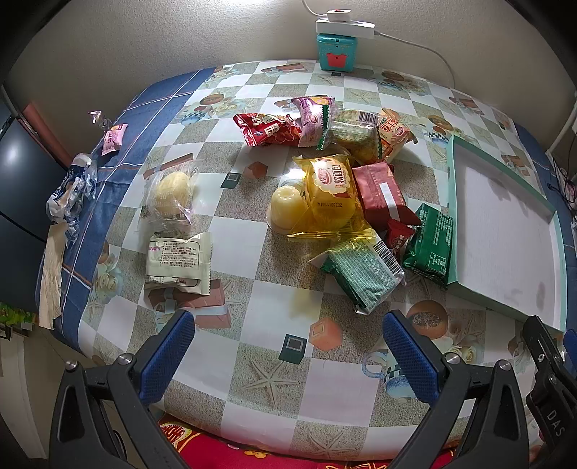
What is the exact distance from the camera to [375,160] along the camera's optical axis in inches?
8.43

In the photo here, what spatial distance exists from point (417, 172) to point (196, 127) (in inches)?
13.44

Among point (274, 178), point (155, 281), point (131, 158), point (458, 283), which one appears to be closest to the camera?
point (458, 283)

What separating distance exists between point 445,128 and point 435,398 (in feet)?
1.30

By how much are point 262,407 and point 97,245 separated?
314 millimetres

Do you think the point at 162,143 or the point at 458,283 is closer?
the point at 458,283

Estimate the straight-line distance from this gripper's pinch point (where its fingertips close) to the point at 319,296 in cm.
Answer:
7.2

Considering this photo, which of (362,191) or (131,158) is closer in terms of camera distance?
(362,191)

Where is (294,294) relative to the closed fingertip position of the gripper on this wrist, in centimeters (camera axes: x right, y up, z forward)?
(0.7, -0.8, 6.7)

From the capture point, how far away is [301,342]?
180 mm

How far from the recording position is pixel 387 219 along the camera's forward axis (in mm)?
188

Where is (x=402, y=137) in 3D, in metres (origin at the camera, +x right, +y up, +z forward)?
(0.140, 0.134, 0.218)

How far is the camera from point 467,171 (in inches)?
8.96

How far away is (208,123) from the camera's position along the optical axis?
307 mm

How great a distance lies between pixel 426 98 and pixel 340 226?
1.249ft

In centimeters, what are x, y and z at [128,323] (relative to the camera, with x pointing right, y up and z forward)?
(-18.4, -8.7, 19.7)

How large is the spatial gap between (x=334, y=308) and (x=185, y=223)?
175 mm

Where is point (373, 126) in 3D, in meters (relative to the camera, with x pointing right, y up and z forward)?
(0.093, 0.132, 0.202)

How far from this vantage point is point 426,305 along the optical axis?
0.592ft

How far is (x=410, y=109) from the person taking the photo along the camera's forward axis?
285mm

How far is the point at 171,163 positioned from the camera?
0.921ft

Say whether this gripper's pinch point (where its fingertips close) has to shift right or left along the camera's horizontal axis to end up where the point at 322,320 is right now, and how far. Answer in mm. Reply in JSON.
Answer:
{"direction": "right", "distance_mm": 31}

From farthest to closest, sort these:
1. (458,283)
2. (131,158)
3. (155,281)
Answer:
(131,158), (155,281), (458,283)

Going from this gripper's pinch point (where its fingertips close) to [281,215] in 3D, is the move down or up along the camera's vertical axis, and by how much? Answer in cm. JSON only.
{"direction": "up", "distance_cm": 6.4}

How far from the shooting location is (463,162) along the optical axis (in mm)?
231

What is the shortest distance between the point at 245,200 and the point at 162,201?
93mm
